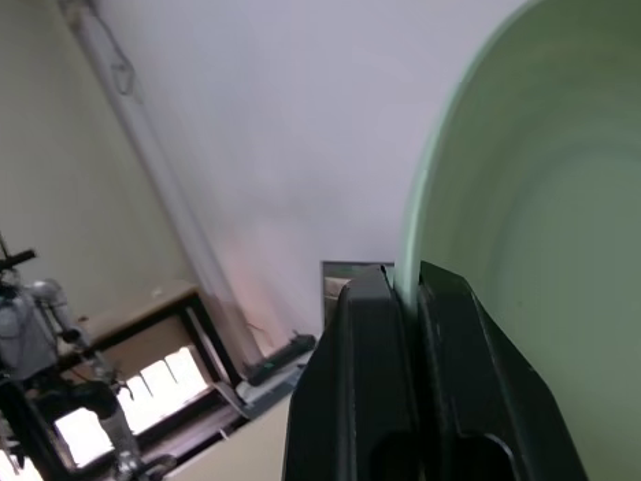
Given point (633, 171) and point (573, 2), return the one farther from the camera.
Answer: point (633, 171)
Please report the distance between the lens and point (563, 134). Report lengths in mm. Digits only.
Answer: 137
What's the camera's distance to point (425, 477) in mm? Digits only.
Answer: 71
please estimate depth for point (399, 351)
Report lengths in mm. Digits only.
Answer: 71
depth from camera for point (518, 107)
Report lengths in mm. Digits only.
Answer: 125
